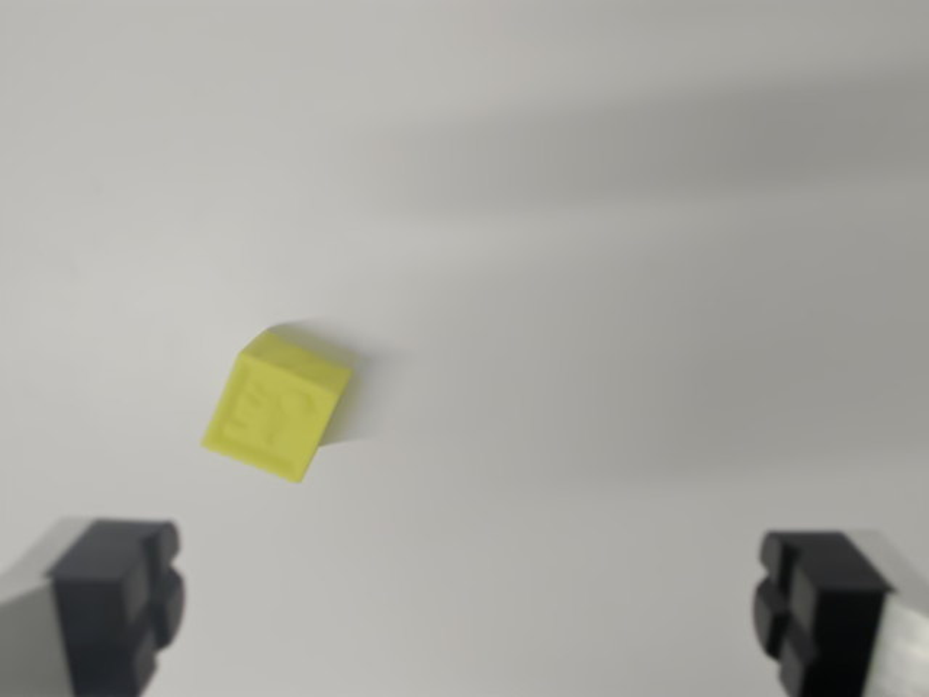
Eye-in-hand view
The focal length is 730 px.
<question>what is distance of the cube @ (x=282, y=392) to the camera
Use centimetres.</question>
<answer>37.3</answer>
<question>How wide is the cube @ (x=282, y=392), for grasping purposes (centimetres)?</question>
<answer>5.3</answer>
